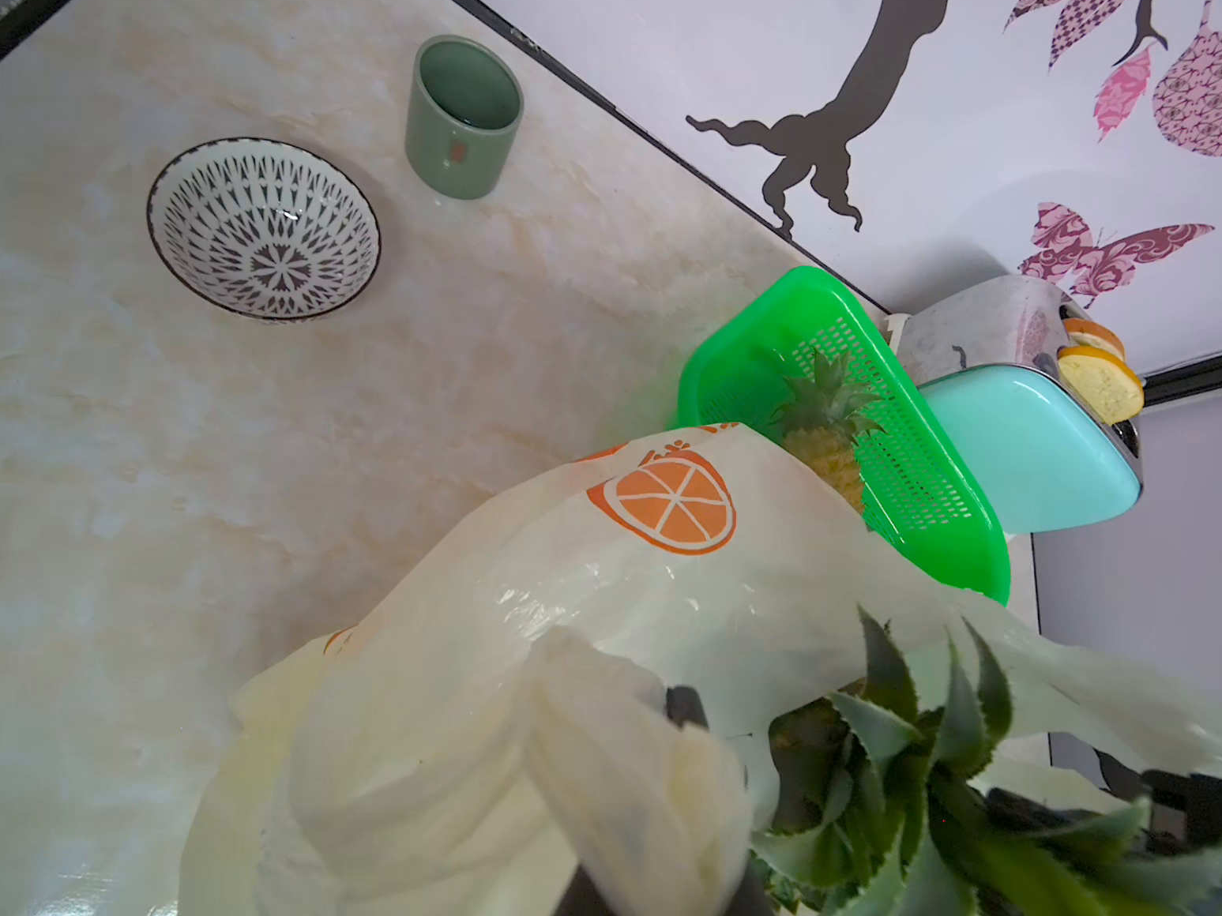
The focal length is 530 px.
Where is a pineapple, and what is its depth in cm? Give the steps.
Pixel: (821, 421)
Opposite edges: (777, 413), (862, 434)
Apparent size = sqrt((862 - 777)^2 + (434 - 413)^2) = 88 px
Actual size: about 8.1 cm
Distance = focal length * actual size / apparent size = 530 * 8.1 / 88 = 48.8 cm
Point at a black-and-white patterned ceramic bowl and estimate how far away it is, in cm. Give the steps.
Pixel: (263, 223)
Opposite edges: (235, 312), (291, 146)
Apparent size = sqrt((291 - 235)^2 + (312 - 146)^2) = 175 px
Actual size: about 10.5 cm
Distance = focal length * actual size / apparent size = 530 * 10.5 / 175 = 31.8 cm
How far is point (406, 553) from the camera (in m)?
0.36
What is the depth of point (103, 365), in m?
0.31
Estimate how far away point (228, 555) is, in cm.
31.3
